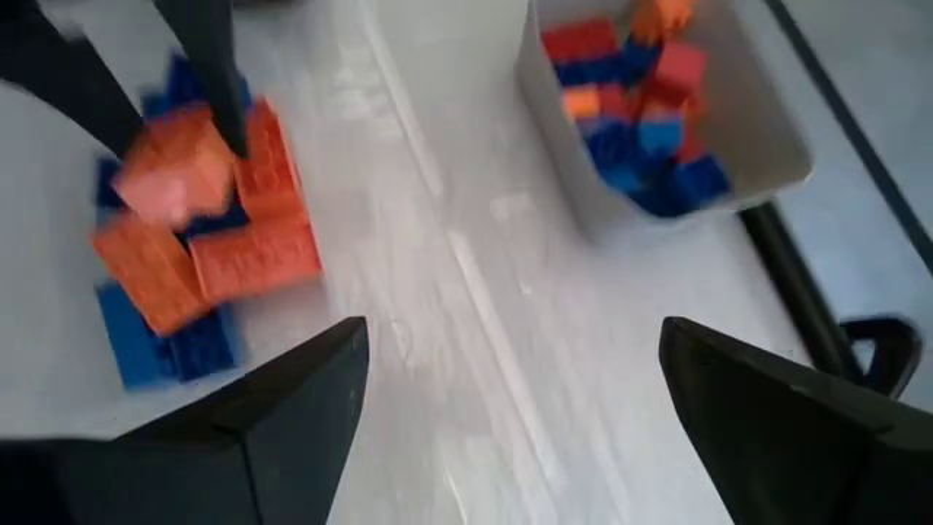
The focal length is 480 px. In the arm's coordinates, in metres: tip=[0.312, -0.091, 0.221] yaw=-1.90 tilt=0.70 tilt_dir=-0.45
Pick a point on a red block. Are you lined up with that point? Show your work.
Red block: at (675, 82)
Where the gripper would land if it went straight down: (450, 398)
Error right in the picture: about 0.146 m
Error up in the picture: about 0.205 m
Picture right, in the arm's axes = (cos(yaw), sin(yaw)) = (cos(-1.90), sin(-1.90)) = (-0.323, -0.946)
Picture up, in the arm's axes = (-sin(yaw), cos(yaw)) = (0.946, -0.323)
Move = error right * picture right + error up * picture up = 0.146 * (-0.323, -0.946) + 0.205 * (0.946, -0.323) = (0.147, -0.204) m
New position = tip + move = (0.312, -0.091) + (0.147, -0.204) = (0.459, -0.295) m
Length of the move = sqrt(0.147^2 + (-0.204)^2) = 0.251 m
Lined up (within 0.02 m)? 0.251 >= 0.02, so no
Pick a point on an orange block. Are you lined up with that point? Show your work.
Orange block: at (137, 247)
Where the gripper would land if it went straight down: (450, 398)
Error right in the picture: about -0.174 m
Error up in the picture: about 0.072 m
Picture right, in the arm's axes = (cos(yaw), sin(yaw)) = (cos(-1.90), sin(-1.90)) = (-0.323, -0.946)
Picture up, in the arm's axes = (-sin(yaw), cos(yaw)) = (0.946, -0.323)
Move = error right * picture right + error up * picture up = -0.174 * (-0.323, -0.946) + 0.072 * (0.946, -0.323) = (0.124, 0.141) m
New position = tip + move = (0.312, -0.091) + (0.124, 0.141) = (0.436, 0.050) m
Length of the move = sqrt(0.124^2 + 0.141^2) = 0.188 m
Lined up (within 0.02 m)? 0.188 >= 0.02, so no
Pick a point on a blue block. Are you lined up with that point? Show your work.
Blue block: at (140, 365)
Where the gripper would land if it went straight down: (450, 398)
Error right in the picture: about -0.176 m
Error up in the picture: about 0.014 m
Picture right, in the arm's axes = (cos(yaw), sin(yaw)) = (cos(-1.90), sin(-1.90)) = (-0.323, -0.946)
Picture up, in the arm's axes = (-sin(yaw), cos(yaw)) = (0.946, -0.323)
Move = error right * picture right + error up * picture up = -0.176 * (-0.323, -0.946) + 0.014 * (0.946, -0.323) = (0.070, 0.162) m
New position = tip + move = (0.312, -0.091) + (0.070, 0.162) = (0.382, 0.071) m
Length of the move = sqrt(0.070^2 + 0.162^2) = 0.176 m
Lined up (within 0.02 m)? 0.176 >= 0.02, so no
